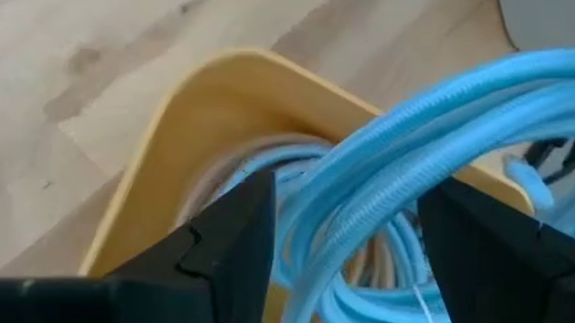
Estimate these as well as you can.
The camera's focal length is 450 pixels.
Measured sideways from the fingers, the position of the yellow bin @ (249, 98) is 1.5 in to the left.
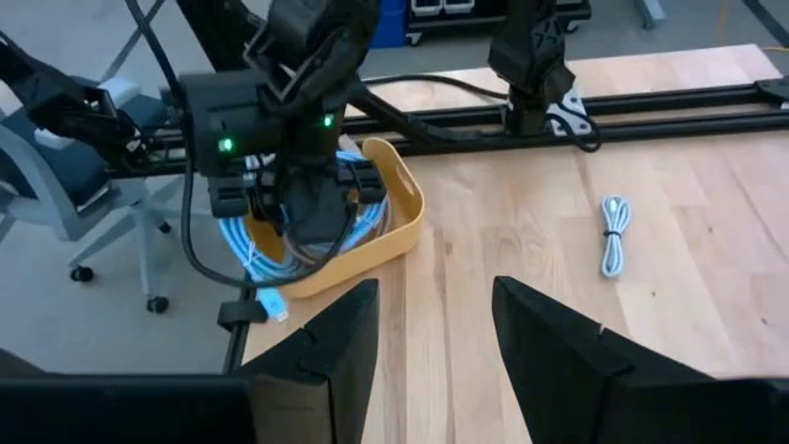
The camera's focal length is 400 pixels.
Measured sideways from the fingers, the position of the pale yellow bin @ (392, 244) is 0.6 in to the left.
